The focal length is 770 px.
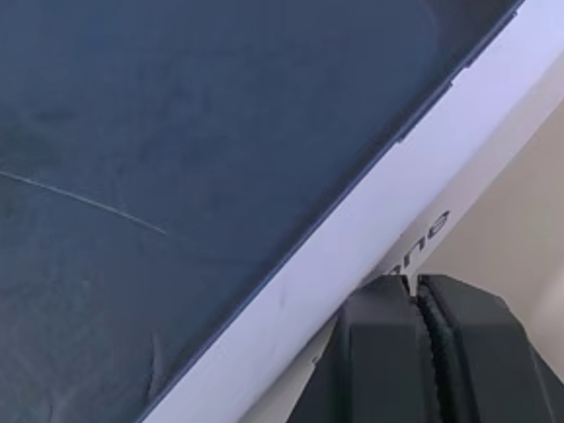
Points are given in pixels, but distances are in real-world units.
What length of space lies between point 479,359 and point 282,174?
0.034 metres

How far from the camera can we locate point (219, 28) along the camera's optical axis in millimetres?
100

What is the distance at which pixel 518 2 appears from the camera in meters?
0.095

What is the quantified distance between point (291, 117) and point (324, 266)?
0.019 meters

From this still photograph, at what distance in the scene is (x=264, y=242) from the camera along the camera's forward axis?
8.9 cm

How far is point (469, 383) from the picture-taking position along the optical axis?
67 millimetres

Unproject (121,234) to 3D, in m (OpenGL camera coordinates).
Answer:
(-0.019, -0.003, -0.092)

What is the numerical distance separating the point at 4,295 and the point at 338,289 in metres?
0.039

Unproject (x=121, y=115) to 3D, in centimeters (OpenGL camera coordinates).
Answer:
(-2.0, 1.2, -9.8)

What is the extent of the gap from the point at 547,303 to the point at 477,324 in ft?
0.169

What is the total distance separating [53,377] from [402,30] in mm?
58

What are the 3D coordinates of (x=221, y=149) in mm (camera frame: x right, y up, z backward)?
(-7, 7, -94)

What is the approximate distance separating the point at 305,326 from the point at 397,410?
2.2 cm

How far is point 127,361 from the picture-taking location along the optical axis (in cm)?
8.6

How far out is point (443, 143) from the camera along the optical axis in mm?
91

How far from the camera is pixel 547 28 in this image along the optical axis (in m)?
0.093

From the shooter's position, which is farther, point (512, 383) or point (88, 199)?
point (88, 199)

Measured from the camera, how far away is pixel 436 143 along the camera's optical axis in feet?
0.298

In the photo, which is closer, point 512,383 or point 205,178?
point 512,383

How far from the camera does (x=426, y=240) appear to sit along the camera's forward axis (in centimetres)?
9.8
